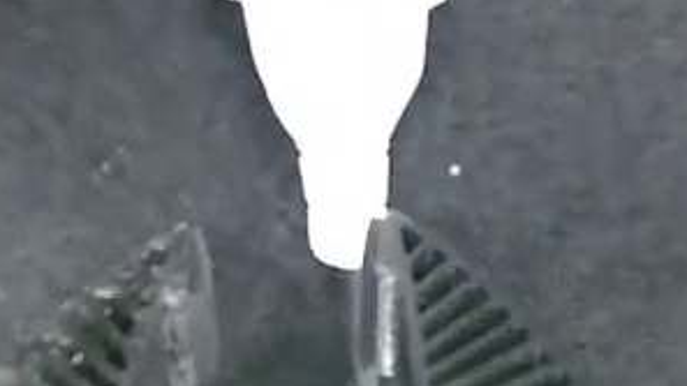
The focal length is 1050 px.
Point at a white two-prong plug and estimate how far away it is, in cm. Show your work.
Pixel: (336, 47)
Endpoints: (242, 10), (424, 60)
Size in pixels = sqrt((424 - 242)**2 + (60 - 10)**2) = 189 px
True size ~ 2.3 cm
Depth = focal length * true size / size in pixels = 1050 * 2.3 / 189 = 12.8 cm
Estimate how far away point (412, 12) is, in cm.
12.3
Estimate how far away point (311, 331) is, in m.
0.141
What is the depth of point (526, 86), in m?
0.134
